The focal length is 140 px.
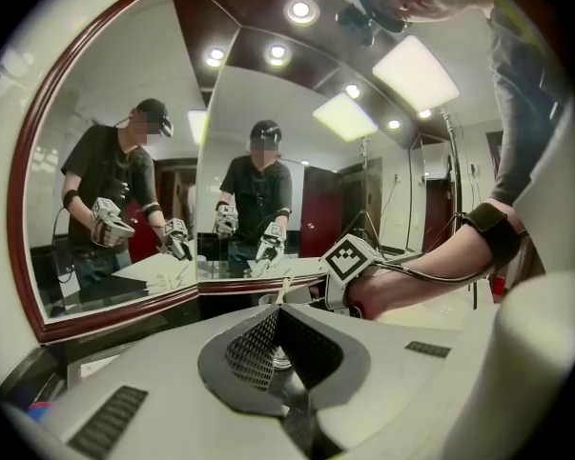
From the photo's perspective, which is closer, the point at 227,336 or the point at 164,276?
the point at 227,336

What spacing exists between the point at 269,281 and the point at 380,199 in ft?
5.659

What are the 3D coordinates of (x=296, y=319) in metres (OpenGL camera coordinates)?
(0.006, -0.057, -0.083)

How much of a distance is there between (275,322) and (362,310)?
17.6 cm

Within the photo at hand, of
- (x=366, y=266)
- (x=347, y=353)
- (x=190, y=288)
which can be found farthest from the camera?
(x=190, y=288)

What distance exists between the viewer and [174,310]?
0.257 meters

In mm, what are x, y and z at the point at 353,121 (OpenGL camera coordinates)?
(467, 754, -822)

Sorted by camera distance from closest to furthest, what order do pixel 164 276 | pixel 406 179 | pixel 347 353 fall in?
pixel 347 353
pixel 164 276
pixel 406 179

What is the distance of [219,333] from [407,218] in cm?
176.7

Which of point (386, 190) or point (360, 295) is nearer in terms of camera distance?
point (360, 295)

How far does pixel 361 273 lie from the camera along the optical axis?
21.4 centimetres

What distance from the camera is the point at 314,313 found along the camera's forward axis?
0.090m

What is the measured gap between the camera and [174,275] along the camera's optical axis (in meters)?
0.268

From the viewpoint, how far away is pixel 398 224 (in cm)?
135.6

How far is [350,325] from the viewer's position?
2.80 inches

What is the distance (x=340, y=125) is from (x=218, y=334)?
1241 mm

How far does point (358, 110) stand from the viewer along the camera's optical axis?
0.722 m

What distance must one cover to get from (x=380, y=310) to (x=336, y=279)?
86 millimetres

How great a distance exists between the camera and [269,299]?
1.247ft

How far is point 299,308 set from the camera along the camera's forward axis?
98mm

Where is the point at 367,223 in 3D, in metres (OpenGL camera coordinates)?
(0.584, 0.050, -0.982)

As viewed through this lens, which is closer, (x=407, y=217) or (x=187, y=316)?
(x=187, y=316)

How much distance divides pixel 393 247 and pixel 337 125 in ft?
4.417
